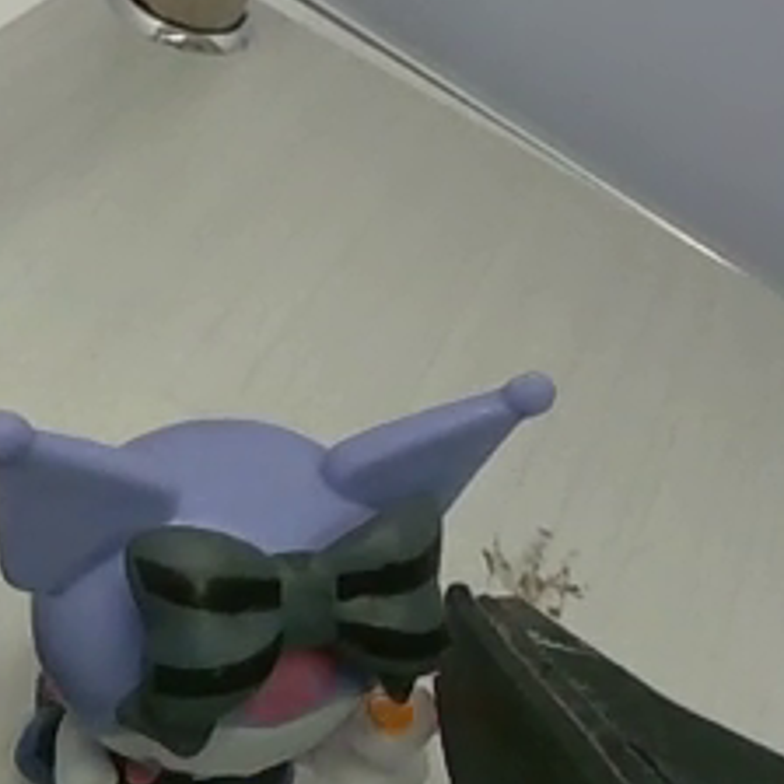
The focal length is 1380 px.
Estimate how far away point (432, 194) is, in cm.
26.4
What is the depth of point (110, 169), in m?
0.238
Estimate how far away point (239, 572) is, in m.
0.116
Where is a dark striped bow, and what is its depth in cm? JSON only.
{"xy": [229, 603], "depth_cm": 11.5}
